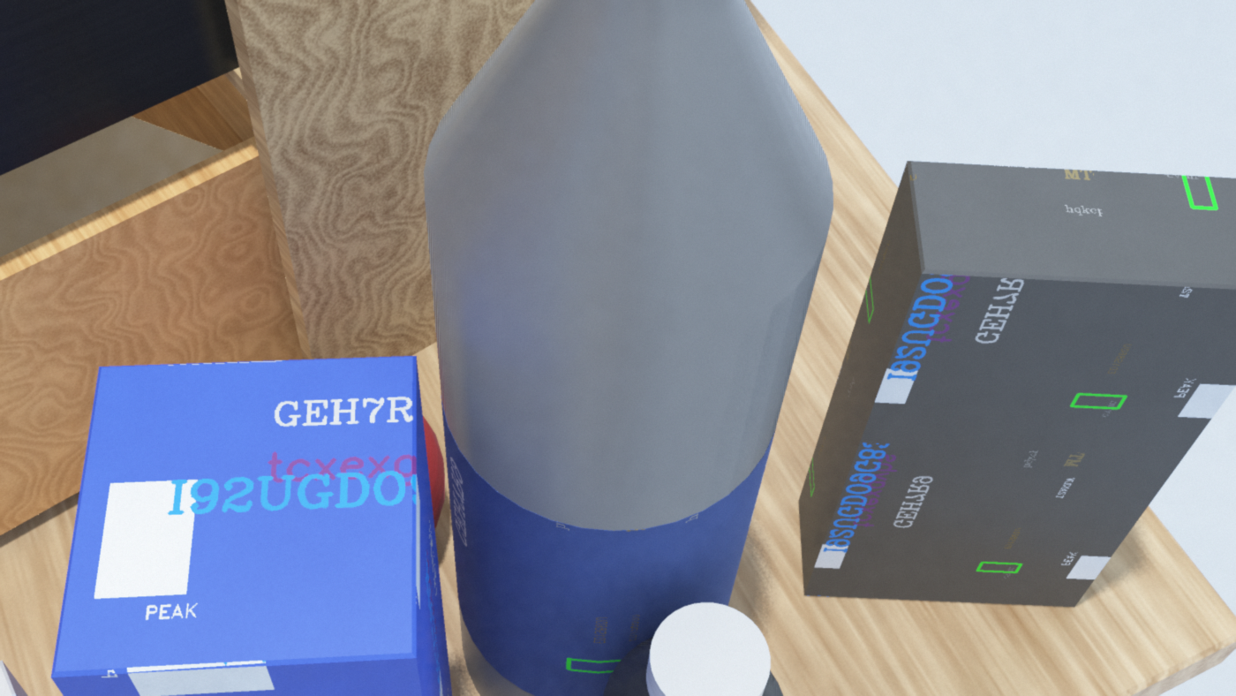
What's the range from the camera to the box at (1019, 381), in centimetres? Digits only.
39.6
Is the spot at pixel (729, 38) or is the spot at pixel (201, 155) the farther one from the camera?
spot at pixel (201, 155)
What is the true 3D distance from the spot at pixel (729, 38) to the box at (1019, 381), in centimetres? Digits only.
17.4
